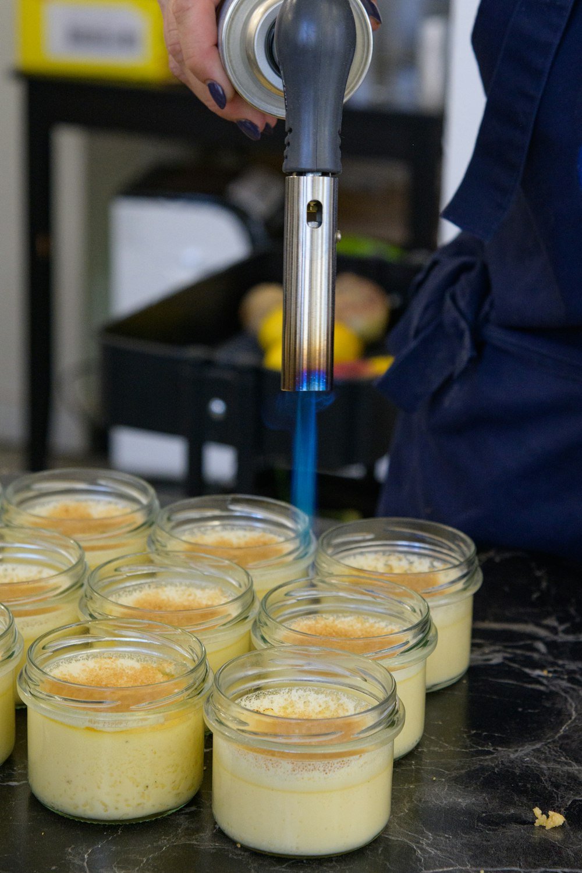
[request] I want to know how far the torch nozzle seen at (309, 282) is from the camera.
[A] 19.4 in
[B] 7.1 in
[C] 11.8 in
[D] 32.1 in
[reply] D
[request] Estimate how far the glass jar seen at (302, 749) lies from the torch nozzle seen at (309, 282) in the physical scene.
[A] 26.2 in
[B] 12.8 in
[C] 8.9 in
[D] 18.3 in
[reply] C
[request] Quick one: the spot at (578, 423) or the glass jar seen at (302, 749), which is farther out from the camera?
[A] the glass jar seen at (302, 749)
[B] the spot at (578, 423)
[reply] B
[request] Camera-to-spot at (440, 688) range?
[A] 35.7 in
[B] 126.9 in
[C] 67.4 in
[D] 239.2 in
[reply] A
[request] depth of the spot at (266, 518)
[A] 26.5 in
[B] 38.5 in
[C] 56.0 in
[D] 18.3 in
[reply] B
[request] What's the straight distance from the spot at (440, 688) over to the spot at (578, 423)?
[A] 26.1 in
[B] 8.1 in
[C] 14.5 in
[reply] B
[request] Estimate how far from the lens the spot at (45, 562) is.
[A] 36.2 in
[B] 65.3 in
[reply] A
